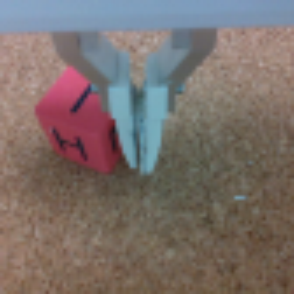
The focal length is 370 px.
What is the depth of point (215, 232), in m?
0.17
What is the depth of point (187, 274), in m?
0.16
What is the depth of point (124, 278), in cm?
16.1
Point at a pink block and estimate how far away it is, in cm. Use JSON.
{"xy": [71, 117], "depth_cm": 16.2}
